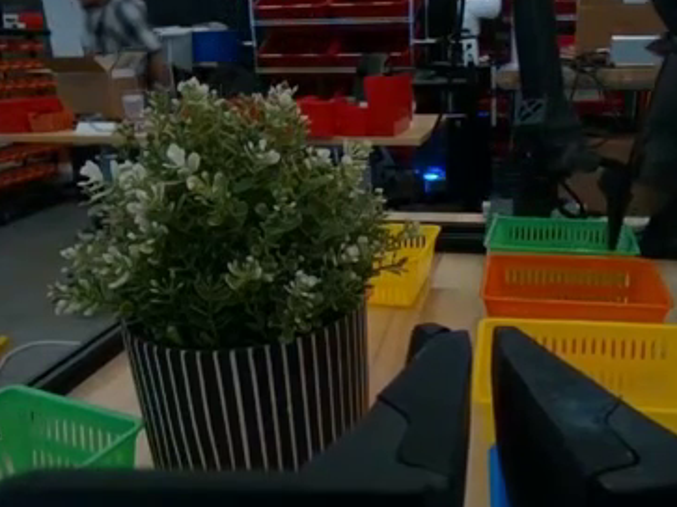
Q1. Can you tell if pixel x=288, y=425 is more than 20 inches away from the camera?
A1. No

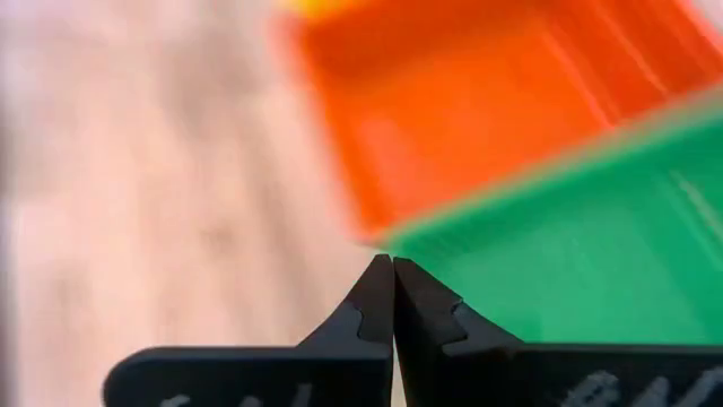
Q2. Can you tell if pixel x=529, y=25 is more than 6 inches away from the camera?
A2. Yes

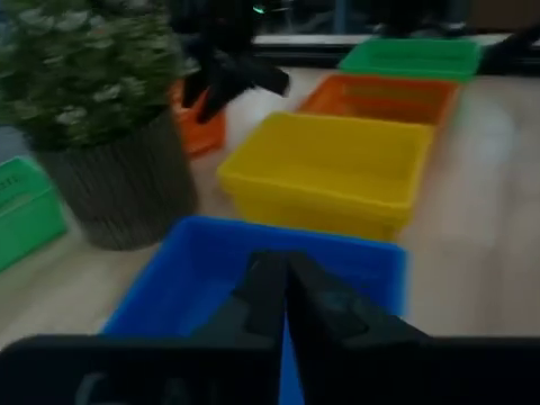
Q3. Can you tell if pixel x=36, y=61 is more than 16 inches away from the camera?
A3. No

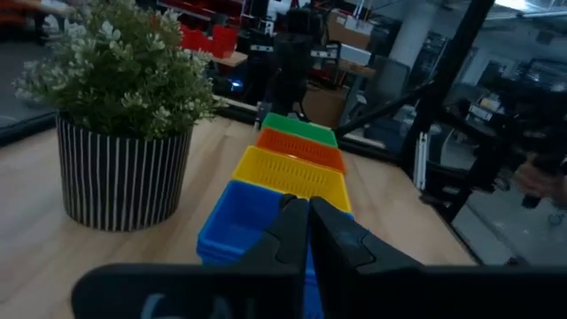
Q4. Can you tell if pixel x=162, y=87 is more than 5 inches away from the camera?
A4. Yes

